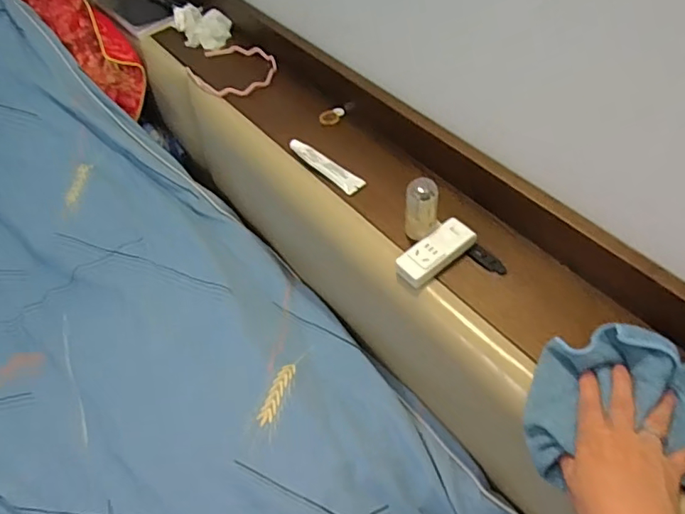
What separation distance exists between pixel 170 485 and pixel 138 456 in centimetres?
6.0

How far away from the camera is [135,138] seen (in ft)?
3.30

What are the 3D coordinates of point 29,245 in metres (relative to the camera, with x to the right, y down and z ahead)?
(-0.549, -0.021, 0.954)

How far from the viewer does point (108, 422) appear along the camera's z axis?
2.344 ft

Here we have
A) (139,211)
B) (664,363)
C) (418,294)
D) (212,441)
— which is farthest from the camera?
(139,211)

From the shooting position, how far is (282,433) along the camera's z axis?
661 mm

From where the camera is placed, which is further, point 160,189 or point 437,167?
point 160,189

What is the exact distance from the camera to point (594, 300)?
0.56 m

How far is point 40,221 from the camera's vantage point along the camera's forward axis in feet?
3.15

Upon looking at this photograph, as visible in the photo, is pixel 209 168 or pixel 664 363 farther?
pixel 209 168

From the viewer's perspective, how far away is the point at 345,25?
757mm

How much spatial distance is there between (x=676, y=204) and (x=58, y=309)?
2.807 feet

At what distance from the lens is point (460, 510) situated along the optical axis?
642 millimetres

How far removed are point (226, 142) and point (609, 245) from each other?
0.58 metres

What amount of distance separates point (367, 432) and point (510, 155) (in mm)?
368

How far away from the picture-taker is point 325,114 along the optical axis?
2.573 feet

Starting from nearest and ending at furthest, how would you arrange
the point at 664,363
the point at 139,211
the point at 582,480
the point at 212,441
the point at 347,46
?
the point at 582,480 → the point at 664,363 → the point at 212,441 → the point at 347,46 → the point at 139,211

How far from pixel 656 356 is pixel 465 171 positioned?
1.029ft

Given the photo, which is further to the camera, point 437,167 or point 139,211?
point 139,211

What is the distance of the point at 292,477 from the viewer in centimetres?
63.2

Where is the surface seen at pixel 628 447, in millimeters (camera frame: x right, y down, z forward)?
(229, 153, 434)

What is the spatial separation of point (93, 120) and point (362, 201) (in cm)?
61.6

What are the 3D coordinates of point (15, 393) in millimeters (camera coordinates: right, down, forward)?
(-481, 201, 800)
